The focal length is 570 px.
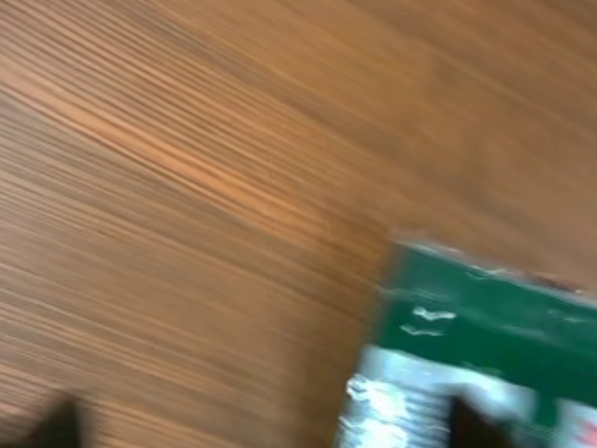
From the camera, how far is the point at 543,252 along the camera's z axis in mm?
268

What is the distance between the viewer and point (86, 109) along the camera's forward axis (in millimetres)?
213

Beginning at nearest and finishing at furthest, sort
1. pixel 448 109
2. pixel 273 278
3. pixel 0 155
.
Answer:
pixel 0 155 → pixel 273 278 → pixel 448 109

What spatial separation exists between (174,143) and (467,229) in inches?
5.24

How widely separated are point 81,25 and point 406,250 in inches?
6.01

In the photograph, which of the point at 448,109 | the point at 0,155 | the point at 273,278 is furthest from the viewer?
the point at 448,109

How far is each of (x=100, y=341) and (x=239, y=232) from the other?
0.068 meters

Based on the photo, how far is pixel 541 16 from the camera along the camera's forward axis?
0.268 m

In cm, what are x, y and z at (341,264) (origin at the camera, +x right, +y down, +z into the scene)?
(1.8, 1.7, 24.1)

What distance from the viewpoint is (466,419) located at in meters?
0.090

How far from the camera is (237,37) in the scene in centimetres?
22.9

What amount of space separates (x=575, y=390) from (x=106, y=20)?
222 mm

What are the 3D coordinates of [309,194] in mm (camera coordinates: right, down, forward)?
(4, -12, 237)

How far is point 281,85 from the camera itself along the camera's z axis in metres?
0.234

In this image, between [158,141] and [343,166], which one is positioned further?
[343,166]

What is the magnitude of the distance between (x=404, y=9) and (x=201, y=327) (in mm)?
160

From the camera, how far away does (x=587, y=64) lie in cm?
27.5

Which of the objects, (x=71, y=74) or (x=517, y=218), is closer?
(x=71, y=74)

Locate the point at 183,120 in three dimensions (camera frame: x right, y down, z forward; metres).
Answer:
(-0.046, -0.041, 0.223)

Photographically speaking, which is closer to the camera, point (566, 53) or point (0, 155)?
point (0, 155)

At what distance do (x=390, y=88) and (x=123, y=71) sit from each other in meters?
0.111

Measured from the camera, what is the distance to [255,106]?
0.758 ft

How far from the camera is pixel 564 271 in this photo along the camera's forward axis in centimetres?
27.1
